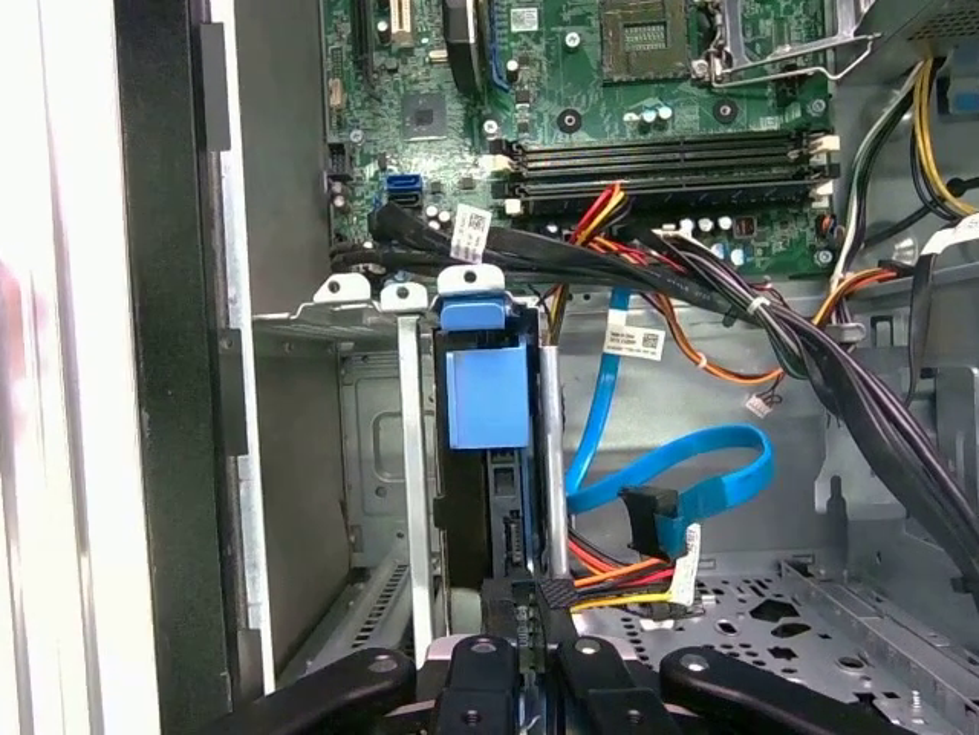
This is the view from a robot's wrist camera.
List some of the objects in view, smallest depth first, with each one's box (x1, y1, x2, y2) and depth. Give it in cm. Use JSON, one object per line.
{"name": "blue plastic latch", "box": [439, 297, 506, 332], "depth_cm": 15.5}
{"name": "blue plastic latch", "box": [445, 346, 531, 450], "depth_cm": 16.0}
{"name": "blue plastic latch", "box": [568, 424, 774, 557], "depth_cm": 17.9}
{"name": "black cable bundle", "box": [653, 237, 979, 608], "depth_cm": 18.8}
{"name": "orange wire", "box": [569, 541, 615, 574], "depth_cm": 21.3}
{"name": "black cable bundle", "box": [332, 204, 731, 314], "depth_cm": 22.6}
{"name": "orange wire", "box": [653, 271, 896, 386], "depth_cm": 26.5}
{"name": "yellow wire", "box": [913, 60, 979, 216], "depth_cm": 26.9}
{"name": "black memory slot", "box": [494, 176, 815, 216], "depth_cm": 27.5}
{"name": "black memory slot", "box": [520, 145, 798, 173], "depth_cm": 28.5}
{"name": "black memory slot", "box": [520, 155, 798, 181], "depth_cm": 28.5}
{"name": "green motherboard", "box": [323, 0, 832, 277], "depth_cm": 29.5}

